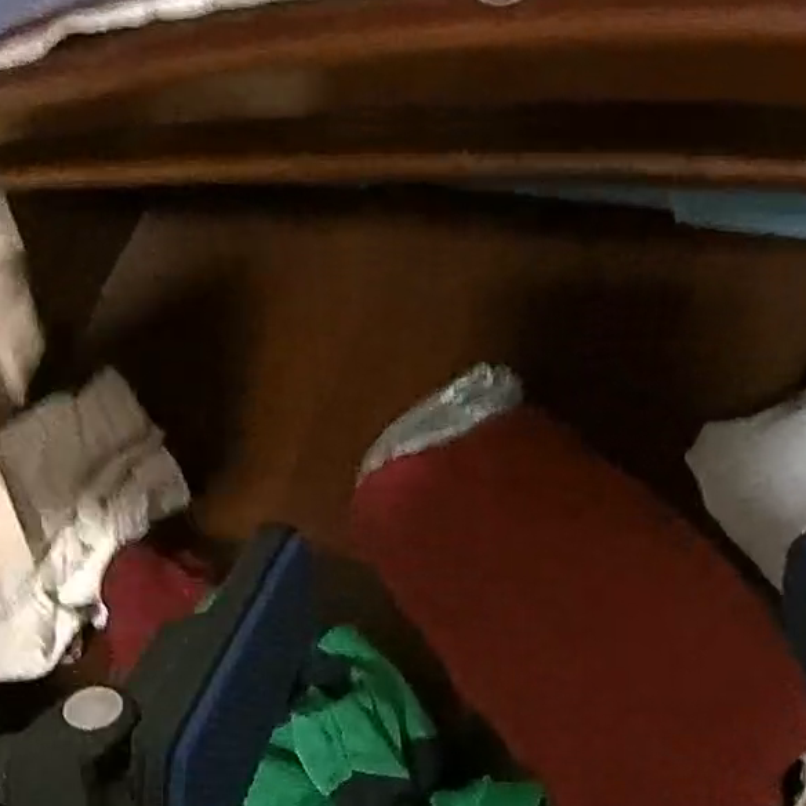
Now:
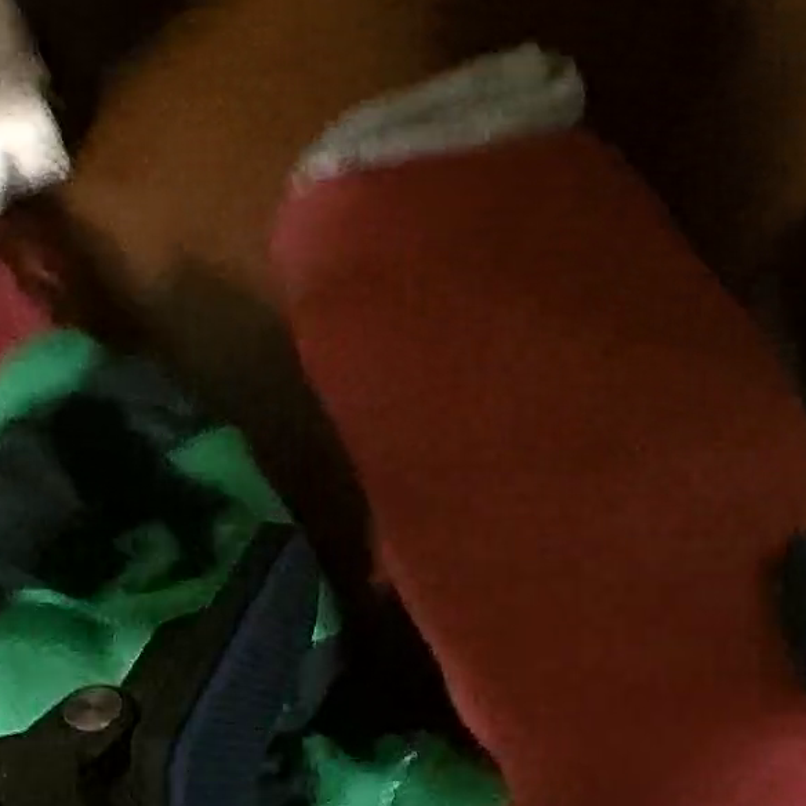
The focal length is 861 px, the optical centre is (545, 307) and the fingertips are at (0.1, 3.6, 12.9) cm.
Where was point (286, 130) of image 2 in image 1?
[346, 448]
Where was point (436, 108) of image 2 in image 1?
[436, 413]
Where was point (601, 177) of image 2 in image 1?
[542, 430]
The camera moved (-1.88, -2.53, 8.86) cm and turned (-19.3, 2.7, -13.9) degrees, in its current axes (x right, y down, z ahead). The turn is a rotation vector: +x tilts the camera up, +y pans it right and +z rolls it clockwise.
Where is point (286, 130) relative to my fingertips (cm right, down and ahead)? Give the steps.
In image 1: (346, 448)
Lens distortion: too large to triangulate
Depth ≈ 18.3 cm
Right of the camera ≈ -5.8 cm
Down from the camera ≈ -4.0 cm
From the fingertips = (right, down, depth) - fingertips = (-5.8, -4.0, 18.3) - (0.1, 3.6, 12.9) = (-5.9, -7.6, 5.4) cm
Is that point where the fingertips would close? no
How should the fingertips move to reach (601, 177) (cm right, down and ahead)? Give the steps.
In image 1: (542, 430)
Lens distortion: small
Corrected for the turn = (542, 430) rotated by (19.3, -2.7, 13.9) degrees = (507, 130)
Disparity in x = 507 - 601 = -94 px
Pixels from centre = 507 - 545 = -38 px
Depth = (focal length × move right - pixels from centre × move ahead) / disparity = (861 × (-1.88) - (-38) × 8.86) / (-94) = (-1618.68 - (-336.68)) / (-94) = -1282 / (-94) = 13.6 cm
Right of the camera = (x - centre x) × depth / focal length = (601 - 545) × 13.6 / 861 = 0.9 cm
Down from the camera = (y - centre y) × depth / focal length = (177 - 307) × 13.6 / 861 = -2.1 cm
From the fingertips = (right, down, depth) - fingertips = (0.9, -2.1, 13.6) - (0.1, 3.6, 12.9) = (0.8, -5.7, 0.7) cm
Is that point where the fingertips would close? no
